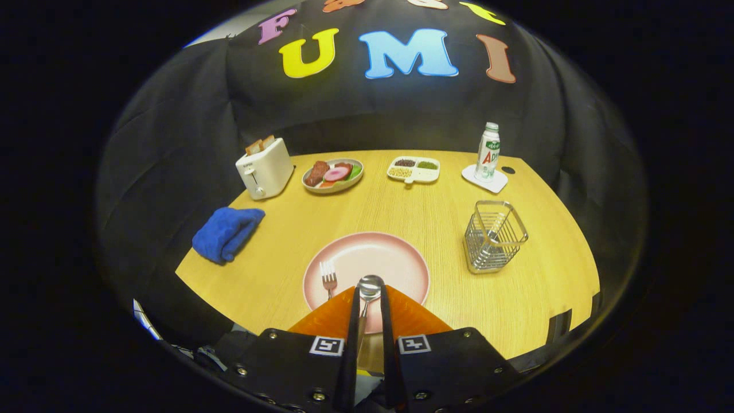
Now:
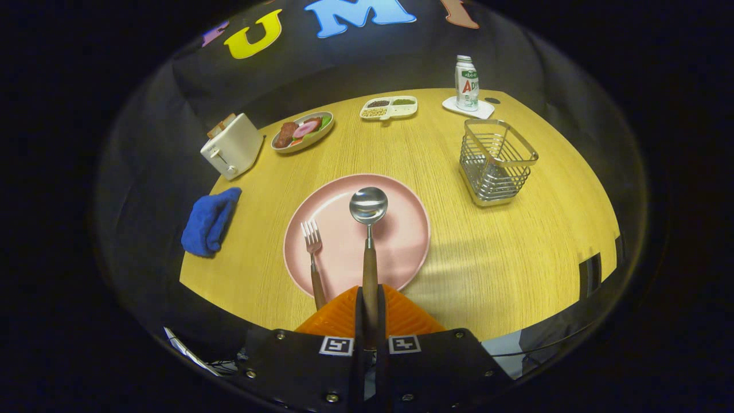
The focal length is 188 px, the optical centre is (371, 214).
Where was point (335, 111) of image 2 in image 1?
[365, 162]
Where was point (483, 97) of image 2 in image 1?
[500, 167]
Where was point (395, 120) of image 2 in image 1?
[418, 184]
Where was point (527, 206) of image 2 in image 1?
[512, 275]
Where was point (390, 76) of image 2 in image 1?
[421, 135]
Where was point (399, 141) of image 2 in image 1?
[418, 206]
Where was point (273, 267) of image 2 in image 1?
[286, 292]
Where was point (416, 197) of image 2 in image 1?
[422, 258]
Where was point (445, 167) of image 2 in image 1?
[451, 236]
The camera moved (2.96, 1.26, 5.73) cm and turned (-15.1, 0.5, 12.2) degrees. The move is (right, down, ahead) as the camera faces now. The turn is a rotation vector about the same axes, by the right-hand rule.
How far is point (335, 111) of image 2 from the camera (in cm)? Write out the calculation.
Same point in image 1: (365, 162)
Lens distortion: too large to triangulate
Depth by eye: about 55.2 cm
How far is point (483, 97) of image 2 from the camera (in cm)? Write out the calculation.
Same point in image 1: (500, 167)
Lens distortion: too large to triangulate
Depth by eye: about 42.8 cm
